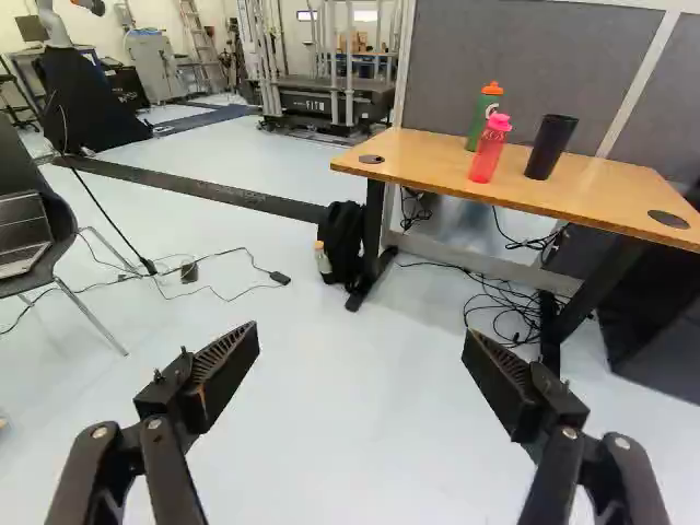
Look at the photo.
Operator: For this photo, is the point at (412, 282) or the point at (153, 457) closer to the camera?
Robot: point at (153, 457)
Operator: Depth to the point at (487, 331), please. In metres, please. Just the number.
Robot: 1.21
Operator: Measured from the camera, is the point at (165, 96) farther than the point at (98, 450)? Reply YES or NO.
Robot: YES
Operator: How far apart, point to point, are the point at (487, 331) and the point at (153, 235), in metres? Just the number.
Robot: 2.13
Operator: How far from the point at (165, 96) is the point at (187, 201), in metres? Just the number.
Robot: 4.53
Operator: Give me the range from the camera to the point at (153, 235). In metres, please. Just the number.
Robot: 1.75
